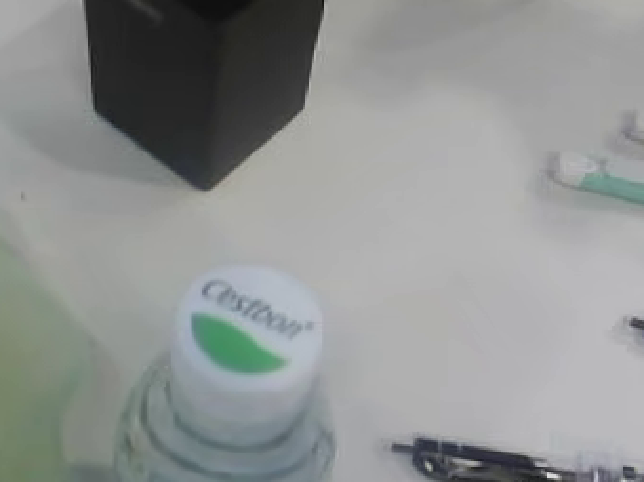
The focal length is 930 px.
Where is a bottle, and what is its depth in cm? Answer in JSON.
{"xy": [223, 441], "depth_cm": 21.1}
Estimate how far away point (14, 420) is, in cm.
35.0
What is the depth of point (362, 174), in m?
0.430
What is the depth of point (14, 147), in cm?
42.8
